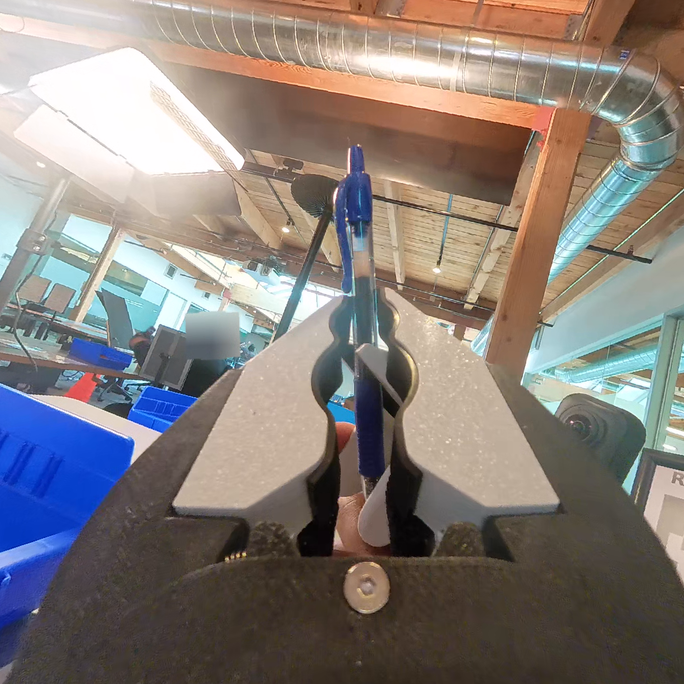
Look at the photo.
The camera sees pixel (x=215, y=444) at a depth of 77 mm.
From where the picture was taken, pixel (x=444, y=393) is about 86 mm away.
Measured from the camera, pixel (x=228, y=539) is 62 mm away.
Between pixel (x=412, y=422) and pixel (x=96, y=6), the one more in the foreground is pixel (x=412, y=422).
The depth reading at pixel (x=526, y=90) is 1634 mm.
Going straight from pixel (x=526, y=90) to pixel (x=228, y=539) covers 2146 mm.
